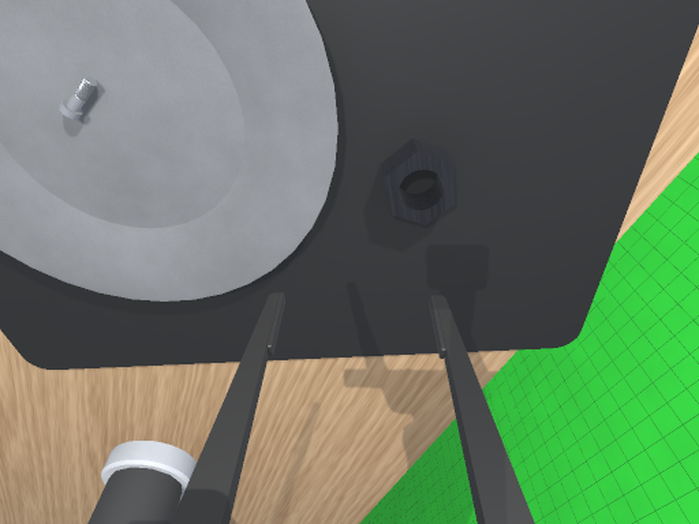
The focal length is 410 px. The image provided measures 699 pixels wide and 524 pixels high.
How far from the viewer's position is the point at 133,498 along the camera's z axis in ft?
1.225

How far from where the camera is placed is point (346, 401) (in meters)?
0.371

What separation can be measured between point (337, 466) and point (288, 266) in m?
0.271

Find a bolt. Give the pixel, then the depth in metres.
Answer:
[78,98], 0.201 metres

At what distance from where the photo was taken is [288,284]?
0.940 feet

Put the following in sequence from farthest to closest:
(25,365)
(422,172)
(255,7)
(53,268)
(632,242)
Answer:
(632,242) → (25,365) → (53,268) → (422,172) → (255,7)

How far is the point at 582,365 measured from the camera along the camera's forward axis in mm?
513

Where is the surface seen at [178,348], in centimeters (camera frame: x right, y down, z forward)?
(-13.6, 6.9, 32.5)

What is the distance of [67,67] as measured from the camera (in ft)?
0.656

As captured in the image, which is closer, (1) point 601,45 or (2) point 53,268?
(1) point 601,45

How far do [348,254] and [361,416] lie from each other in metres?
0.190

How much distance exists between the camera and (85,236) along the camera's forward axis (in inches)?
9.94

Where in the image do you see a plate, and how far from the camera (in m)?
(163, 141), 0.222 m

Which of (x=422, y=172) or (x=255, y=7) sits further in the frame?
(x=422, y=172)

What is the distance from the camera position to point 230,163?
9.02 inches

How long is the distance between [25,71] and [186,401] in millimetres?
279

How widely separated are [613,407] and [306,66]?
484 millimetres

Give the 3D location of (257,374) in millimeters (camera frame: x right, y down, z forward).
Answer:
(-27, 33, 121)

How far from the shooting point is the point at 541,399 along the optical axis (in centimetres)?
56.2
